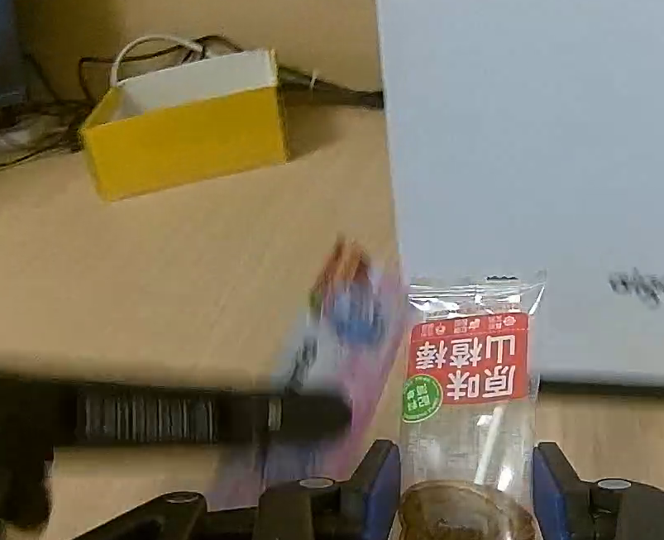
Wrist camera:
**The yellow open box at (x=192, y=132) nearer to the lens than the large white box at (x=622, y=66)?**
No

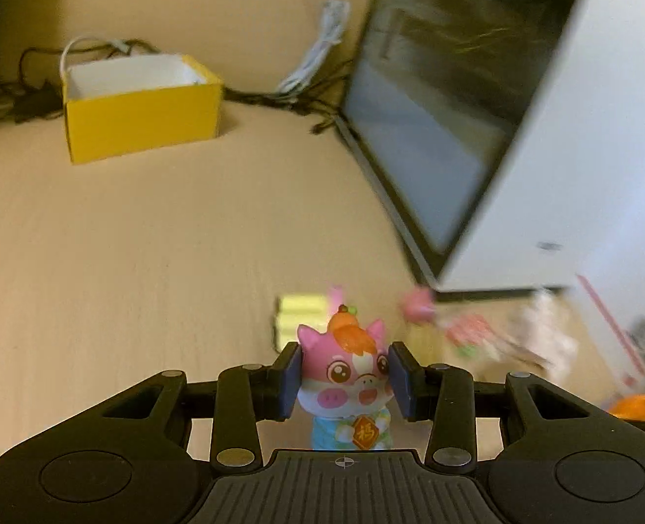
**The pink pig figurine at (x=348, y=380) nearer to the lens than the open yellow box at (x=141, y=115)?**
Yes

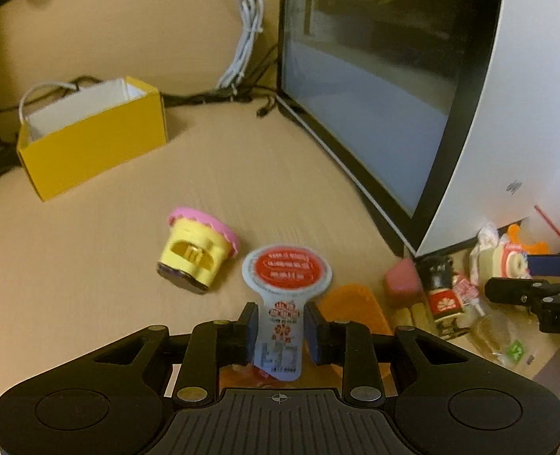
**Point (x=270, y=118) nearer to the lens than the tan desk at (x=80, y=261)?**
No

